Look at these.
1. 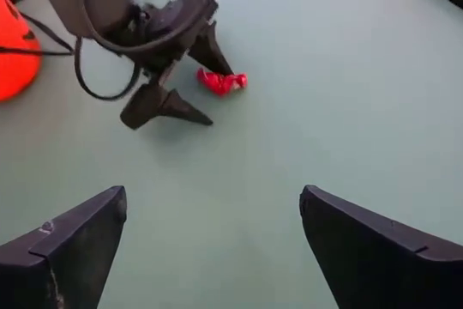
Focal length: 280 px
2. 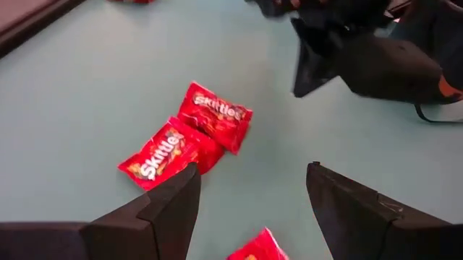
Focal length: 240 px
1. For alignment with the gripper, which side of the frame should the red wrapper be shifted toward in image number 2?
right
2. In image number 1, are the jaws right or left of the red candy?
left
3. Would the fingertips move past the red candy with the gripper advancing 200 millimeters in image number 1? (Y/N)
N
